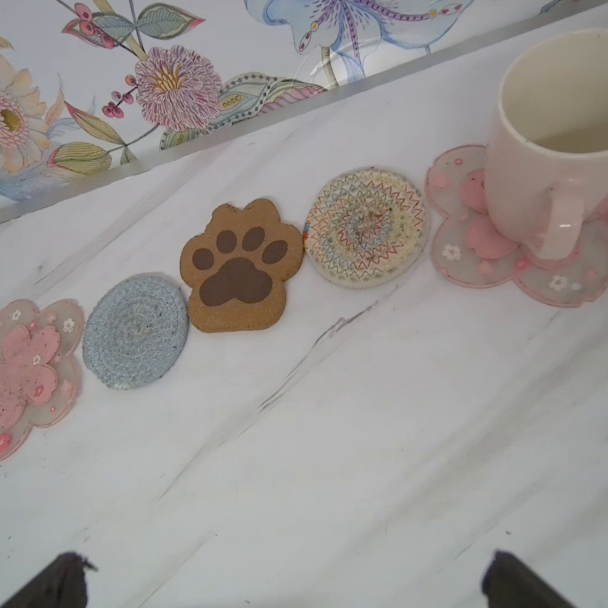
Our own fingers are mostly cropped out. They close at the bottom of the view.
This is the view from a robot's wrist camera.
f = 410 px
How far must I push the gripper forward so the fingertips line up with the pink flower coaster at column 19, row 385? Measure in centimetres. No need to be exact. about 28cm
Work out how much the end effector should move sideways and vertically to point at the pink-handled mug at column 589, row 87. Measure in centimetres. No need to be exact. right by 19cm, up by 11cm
which way to nudge the arm for the pink flower coaster at column 19, row 385, left or right left
How far is it, along the gripper's heading, from the fingertips to the pink-handled mug? Measure in centimetres. No need to be exact. about 22cm
